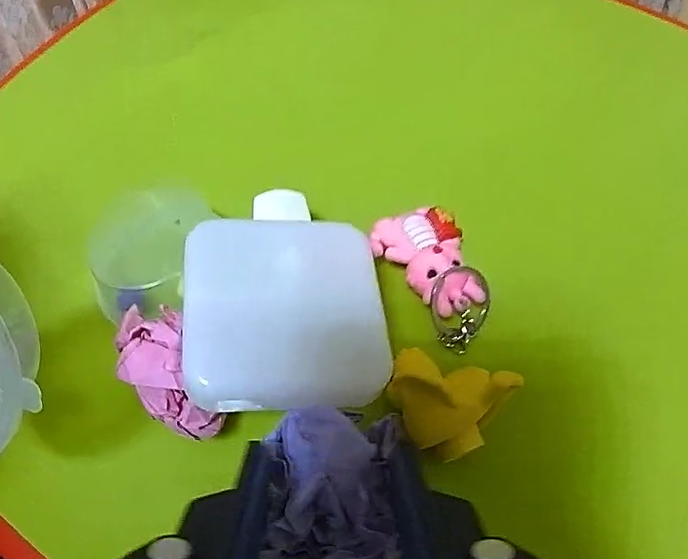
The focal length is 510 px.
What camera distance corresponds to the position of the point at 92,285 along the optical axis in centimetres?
19.0

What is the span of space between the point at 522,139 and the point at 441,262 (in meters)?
0.101

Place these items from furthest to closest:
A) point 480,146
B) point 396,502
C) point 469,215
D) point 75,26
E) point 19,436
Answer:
point 75,26, point 480,146, point 469,215, point 19,436, point 396,502

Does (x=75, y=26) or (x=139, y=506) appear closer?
(x=139, y=506)

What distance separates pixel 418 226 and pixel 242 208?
76 millimetres

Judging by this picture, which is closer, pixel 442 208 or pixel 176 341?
pixel 176 341

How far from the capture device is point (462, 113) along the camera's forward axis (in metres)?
0.239

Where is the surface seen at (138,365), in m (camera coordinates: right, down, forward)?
(-0.059, 0.024, 0.136)

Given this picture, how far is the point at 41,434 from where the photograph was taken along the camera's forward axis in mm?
154

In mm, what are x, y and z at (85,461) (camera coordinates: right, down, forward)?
(-88, 60, 148)

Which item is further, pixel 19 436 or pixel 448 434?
pixel 19 436

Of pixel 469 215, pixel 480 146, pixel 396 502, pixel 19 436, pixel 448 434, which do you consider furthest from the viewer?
pixel 480 146

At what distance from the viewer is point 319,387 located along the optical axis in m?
0.126

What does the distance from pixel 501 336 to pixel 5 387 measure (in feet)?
0.498

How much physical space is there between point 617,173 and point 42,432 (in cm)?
27.0

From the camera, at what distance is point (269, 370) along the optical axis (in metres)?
0.124

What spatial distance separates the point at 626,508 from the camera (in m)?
0.129

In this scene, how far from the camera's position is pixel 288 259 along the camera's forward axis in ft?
0.467

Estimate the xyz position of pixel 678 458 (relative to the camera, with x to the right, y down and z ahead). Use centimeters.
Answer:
(11.5, 5.7, 13.6)

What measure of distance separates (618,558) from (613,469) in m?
0.030

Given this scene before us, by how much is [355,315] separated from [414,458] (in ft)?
0.149

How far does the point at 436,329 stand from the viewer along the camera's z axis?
0.555ft

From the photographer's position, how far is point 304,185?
21.3 centimetres
